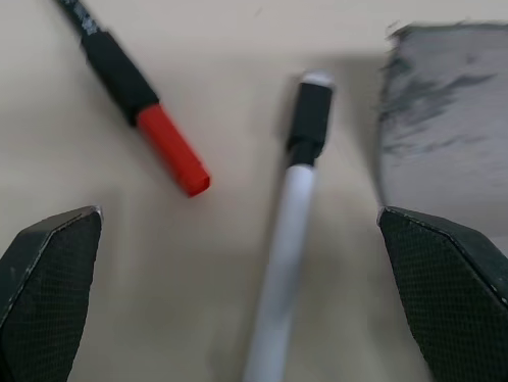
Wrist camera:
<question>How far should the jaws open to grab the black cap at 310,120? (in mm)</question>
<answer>11</answer>
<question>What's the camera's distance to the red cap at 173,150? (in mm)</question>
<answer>123</answer>
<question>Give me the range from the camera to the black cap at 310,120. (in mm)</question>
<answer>130</answer>
